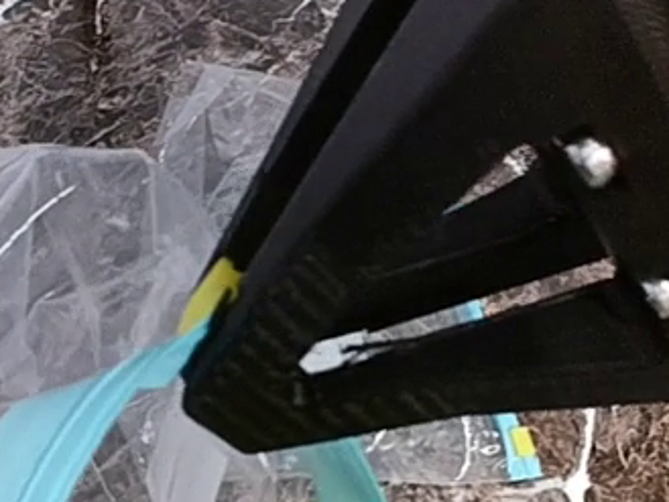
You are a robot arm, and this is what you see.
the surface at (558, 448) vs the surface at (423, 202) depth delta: 0.252 m
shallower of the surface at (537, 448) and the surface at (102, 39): the surface at (537, 448)
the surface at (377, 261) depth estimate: 0.078 m
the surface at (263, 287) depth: 0.084 m
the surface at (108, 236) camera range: 0.337 m
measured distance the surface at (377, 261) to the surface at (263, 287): 0.015 m
